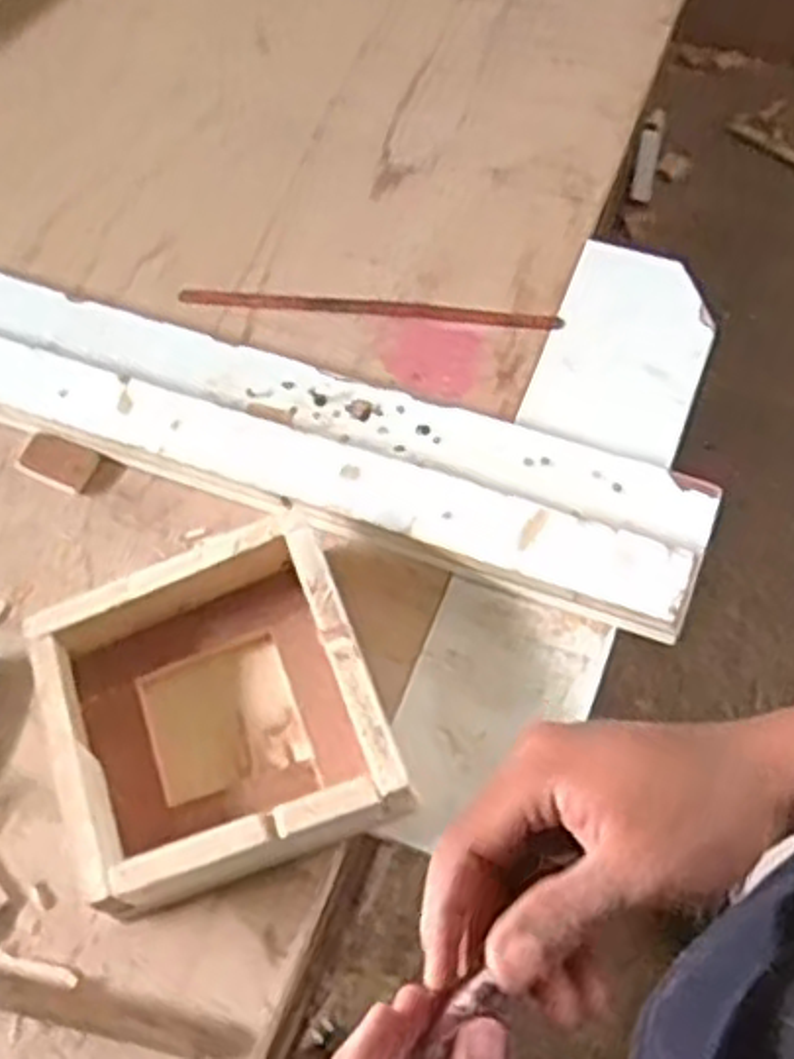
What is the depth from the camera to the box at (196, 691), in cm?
68.8
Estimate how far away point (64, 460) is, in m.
0.806
